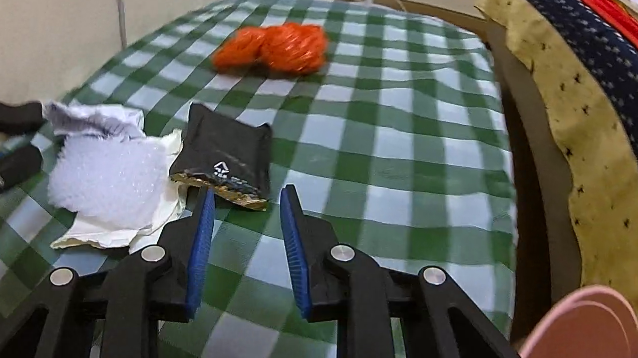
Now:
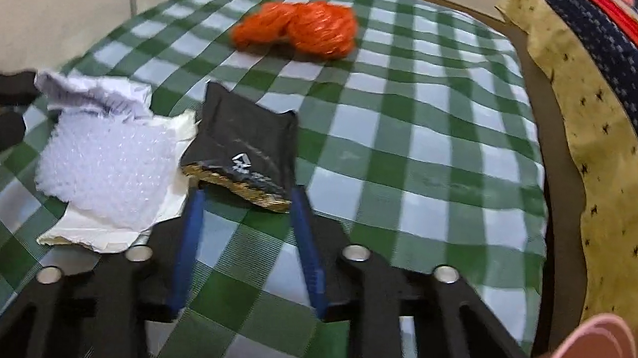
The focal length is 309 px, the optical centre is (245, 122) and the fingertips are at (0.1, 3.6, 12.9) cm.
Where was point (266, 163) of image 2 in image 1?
[243, 169]
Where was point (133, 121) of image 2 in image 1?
[129, 141]
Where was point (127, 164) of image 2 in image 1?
[126, 176]
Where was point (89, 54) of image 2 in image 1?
[86, 85]
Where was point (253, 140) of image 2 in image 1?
[231, 150]
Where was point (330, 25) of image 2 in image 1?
[299, 44]
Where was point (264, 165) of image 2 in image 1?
[241, 170]
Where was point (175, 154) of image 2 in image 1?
[165, 166]
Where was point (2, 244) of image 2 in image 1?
[19, 253]
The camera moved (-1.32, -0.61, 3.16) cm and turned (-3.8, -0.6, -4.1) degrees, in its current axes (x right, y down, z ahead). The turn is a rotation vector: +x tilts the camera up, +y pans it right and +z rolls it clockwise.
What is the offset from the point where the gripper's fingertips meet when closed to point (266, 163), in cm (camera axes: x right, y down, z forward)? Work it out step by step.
Same point in image 1: (243, 169)
Lens distortion: small
Without the rotation = (243, 169) rotated by (3.8, 0.6, 4.1) degrees = (244, 148)
Disparity in x = 244 - 266 = -22 px
Pixels from centre = 244 - 245 = -1 px
Depth = (focal length * move right - pixels from centre * move ahead) / disparity = (309 * (-1.32) - (-1) * 3.16) / (-22) = (-407.88 - (-3.16)) / (-22) = -404.72 / (-22) = 18.4 cm
Right of the camera = (x - centre x) * depth / focal length = (266 - 245) * 18.4 / 309 = 1.3 cm
Down from the camera = (y - centre y) * depth / focal length = (163 - 122) * 18.4 / 309 = 2.4 cm
Offset = (right, down, depth) - fingertips = (1.3, 2.4, 18.4) - (0.1, 3.6, 12.9) = (1.2, -1.2, 5.5) cm
Between the fingers? no
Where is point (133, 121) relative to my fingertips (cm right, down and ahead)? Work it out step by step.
Same point in image 1: (129, 141)
Lens distortion: small
Without the rotation = (129, 141) rotated by (3.8, 0.6, 4.1) degrees = (132, 112)
Disparity in y = 112 - 121 = -9 px, too small to triangulate
Estimated depth ≈ 18.9 cm
Right of the camera ≈ -7.2 cm
Down from the camera ≈ -0.1 cm
Offset = (right, down, depth) - fingertips = (-7.2, -0.1, 18.9) - (0.1, 3.6, 12.9) = (-7.3, -3.7, 6.0) cm
Between the fingers? no
